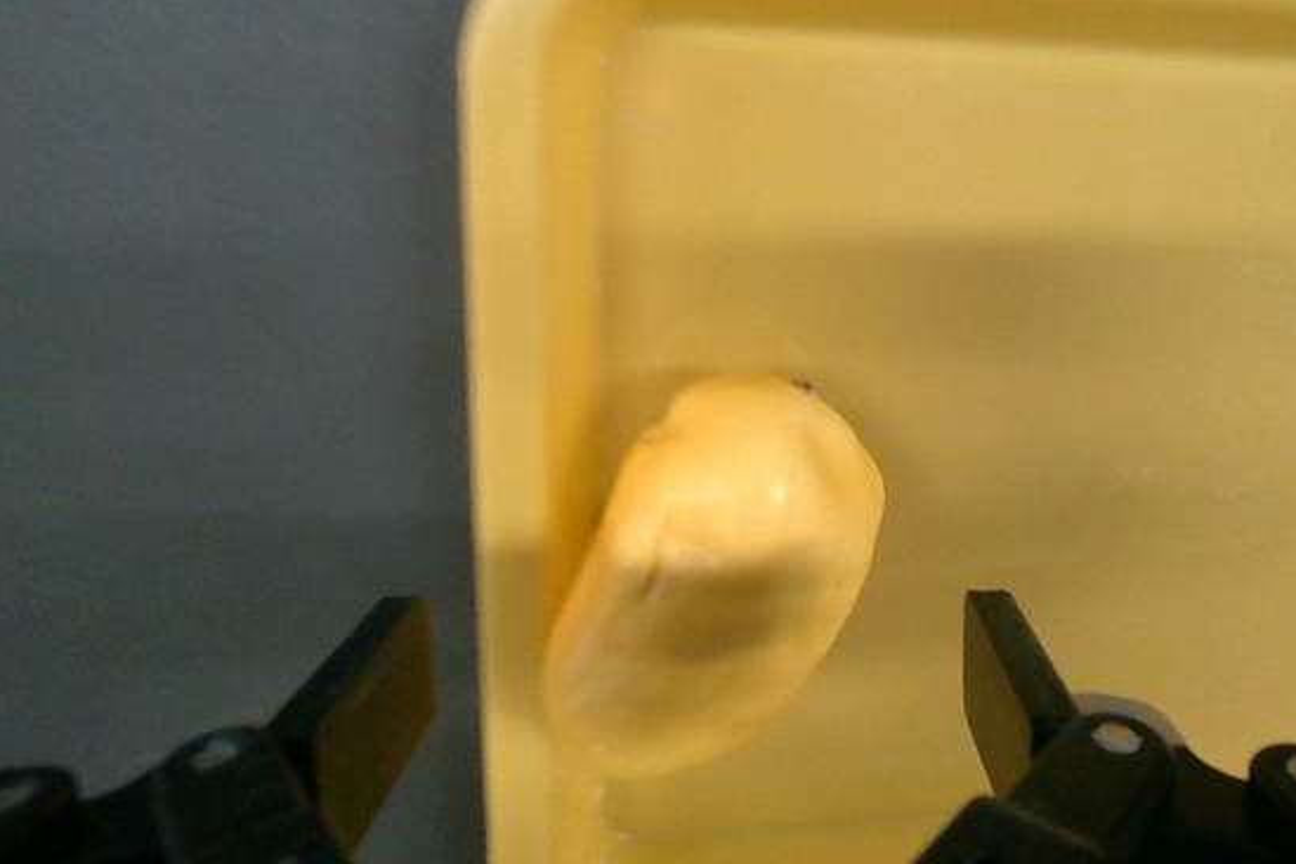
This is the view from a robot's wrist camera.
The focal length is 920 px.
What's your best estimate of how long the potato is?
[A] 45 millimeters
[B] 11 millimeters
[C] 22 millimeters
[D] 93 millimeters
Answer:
[D] 93 millimeters
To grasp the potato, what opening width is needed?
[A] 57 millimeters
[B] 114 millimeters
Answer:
[A] 57 millimeters
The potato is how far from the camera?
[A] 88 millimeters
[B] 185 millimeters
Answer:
[B] 185 millimeters
